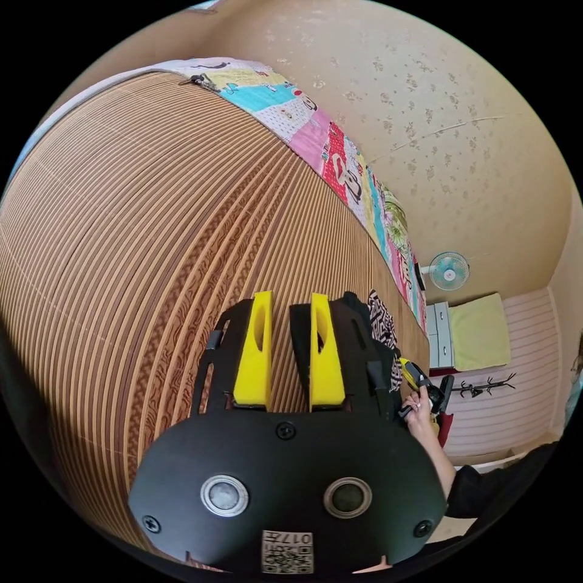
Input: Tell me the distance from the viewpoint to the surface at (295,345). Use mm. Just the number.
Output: 215
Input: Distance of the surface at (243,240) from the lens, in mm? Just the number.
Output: 194
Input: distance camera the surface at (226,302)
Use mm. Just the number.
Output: 170
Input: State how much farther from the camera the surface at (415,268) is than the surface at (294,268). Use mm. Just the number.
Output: 1156
